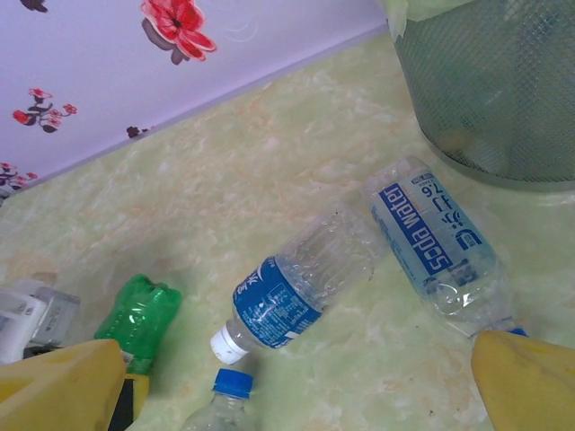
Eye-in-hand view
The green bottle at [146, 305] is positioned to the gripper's left.
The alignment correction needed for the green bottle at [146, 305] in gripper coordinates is 14 cm to the left and 15 cm down.
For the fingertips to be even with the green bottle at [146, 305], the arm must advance 20 cm.
